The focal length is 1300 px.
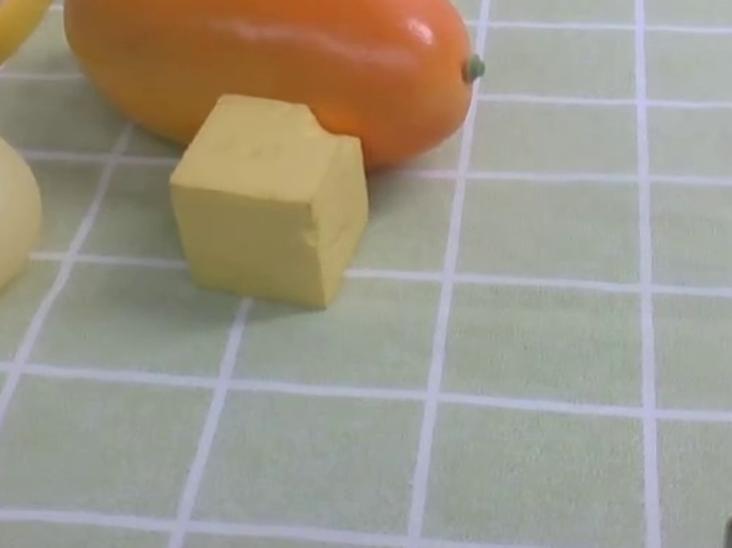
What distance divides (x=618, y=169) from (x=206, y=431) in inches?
5.07

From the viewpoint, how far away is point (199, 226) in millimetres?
305

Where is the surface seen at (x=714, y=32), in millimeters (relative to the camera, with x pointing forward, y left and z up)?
(376, -101, 70)

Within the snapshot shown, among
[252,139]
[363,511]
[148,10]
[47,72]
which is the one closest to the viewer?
[363,511]

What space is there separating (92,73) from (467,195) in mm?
107

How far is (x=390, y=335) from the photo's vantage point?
0.303m

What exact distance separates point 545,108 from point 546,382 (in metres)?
0.100

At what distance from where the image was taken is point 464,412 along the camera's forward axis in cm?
28.4

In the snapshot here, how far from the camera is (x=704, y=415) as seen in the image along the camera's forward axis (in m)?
0.277

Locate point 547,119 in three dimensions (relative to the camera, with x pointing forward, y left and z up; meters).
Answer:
(0.356, -0.050, 0.042)

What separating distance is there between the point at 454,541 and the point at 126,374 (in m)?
0.090

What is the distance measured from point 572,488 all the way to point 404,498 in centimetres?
3.5

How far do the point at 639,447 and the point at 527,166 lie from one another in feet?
0.315

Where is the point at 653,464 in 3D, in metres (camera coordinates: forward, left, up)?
(0.270, -0.060, -0.040)

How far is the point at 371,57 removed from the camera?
311 mm

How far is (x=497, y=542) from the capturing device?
26.0 centimetres

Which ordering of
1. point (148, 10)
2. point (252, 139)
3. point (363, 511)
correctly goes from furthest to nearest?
point (148, 10) → point (252, 139) → point (363, 511)

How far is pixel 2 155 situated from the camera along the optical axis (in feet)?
1.057

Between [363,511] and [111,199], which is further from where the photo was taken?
[111,199]

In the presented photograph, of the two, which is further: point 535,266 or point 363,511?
point 535,266

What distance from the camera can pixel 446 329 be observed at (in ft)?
0.993

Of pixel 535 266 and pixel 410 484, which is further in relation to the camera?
pixel 535 266

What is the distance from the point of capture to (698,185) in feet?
1.082
